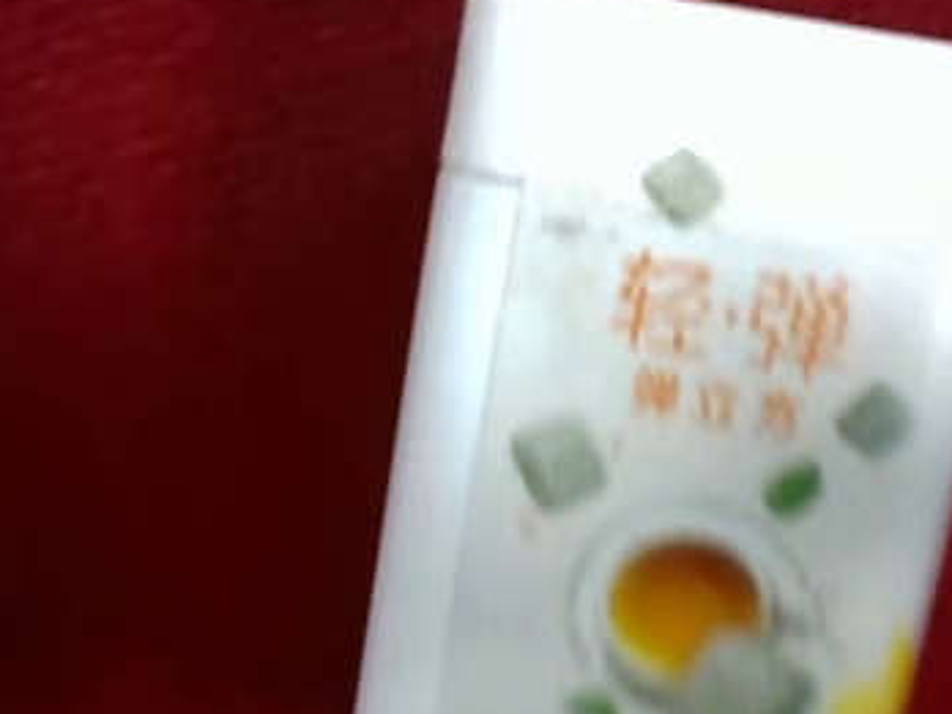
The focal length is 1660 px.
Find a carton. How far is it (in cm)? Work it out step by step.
Location: (690, 512)
Edge pixels: (392, 467), (943, 556)
Apparent size = √((943 - 392)² + (556 - 467)²) = 558 px
Physical size ≈ 4.1 cm
Distance from the camera = focal length · physical size / apparent size = 1660 · 4.1 / 558 = 12.2 cm
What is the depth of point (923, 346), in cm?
11.8
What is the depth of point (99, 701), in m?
0.171
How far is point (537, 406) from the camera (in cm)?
12.1
